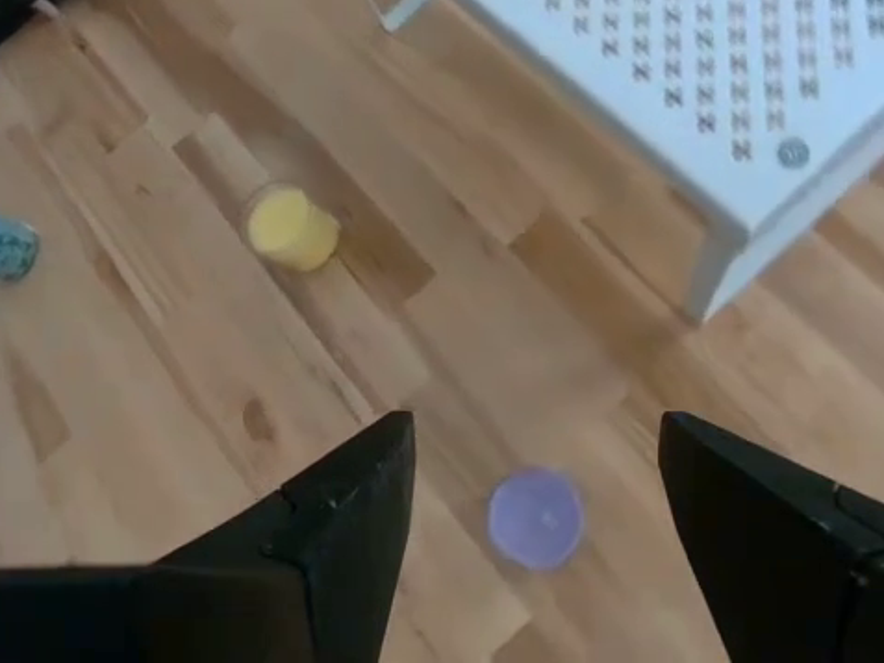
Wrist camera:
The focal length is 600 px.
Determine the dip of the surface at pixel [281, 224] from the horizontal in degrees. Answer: 5°
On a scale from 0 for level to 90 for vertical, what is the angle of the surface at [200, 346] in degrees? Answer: 0°
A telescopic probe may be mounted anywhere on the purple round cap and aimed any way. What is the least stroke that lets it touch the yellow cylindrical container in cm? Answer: 18.7 cm
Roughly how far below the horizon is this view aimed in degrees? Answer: 69°
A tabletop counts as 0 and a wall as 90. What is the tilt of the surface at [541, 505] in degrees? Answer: 3°
